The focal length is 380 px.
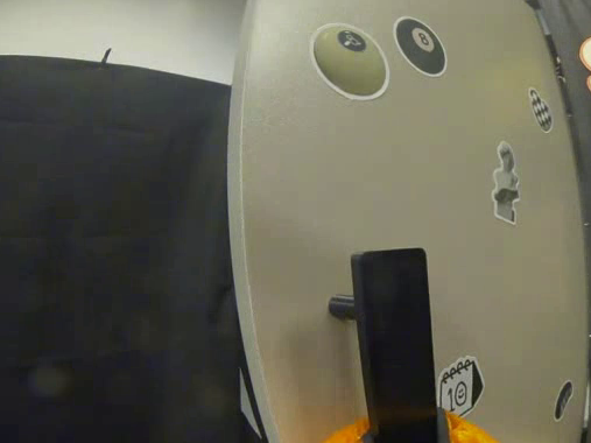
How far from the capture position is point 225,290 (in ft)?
2.87

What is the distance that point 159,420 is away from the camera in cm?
73.3

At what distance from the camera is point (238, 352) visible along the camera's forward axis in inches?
34.17

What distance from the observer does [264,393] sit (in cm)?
11.2

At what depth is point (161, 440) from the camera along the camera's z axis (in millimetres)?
719

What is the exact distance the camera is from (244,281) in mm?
118

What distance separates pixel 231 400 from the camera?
834 mm
